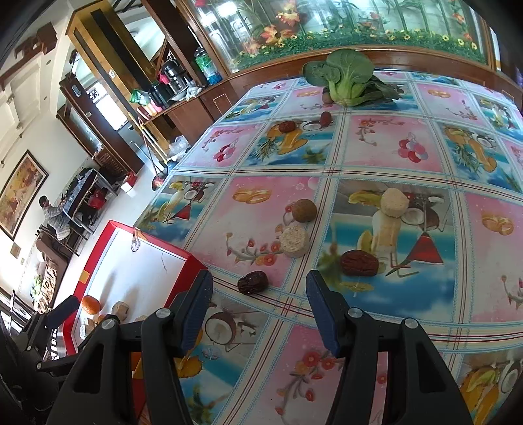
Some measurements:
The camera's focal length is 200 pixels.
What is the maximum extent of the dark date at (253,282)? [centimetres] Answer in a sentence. Measured end to end, the dark date at (253,282) is approximately 2.6 centimetres.
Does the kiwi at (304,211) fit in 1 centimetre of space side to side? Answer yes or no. No
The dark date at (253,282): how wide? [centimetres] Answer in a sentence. The width across the dark date at (253,282) works out to 1.8 centimetres.
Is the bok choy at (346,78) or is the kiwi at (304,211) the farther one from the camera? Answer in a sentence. From the camera's viewpoint, the farther of the bok choy at (346,78) and the kiwi at (304,211) is the bok choy.
